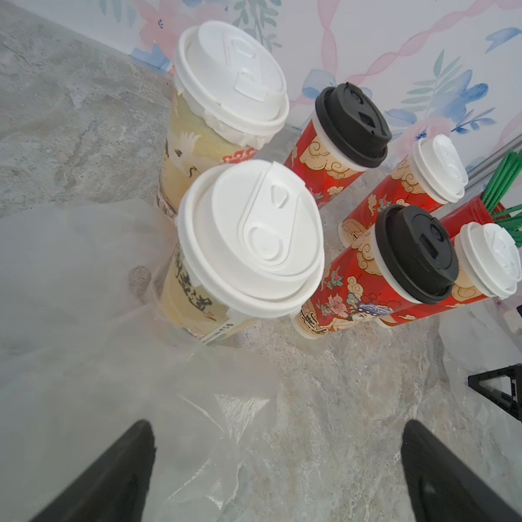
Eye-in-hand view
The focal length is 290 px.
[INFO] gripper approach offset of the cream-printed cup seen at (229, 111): 15cm
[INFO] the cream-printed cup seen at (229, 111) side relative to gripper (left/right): left
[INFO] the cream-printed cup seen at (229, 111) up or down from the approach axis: up
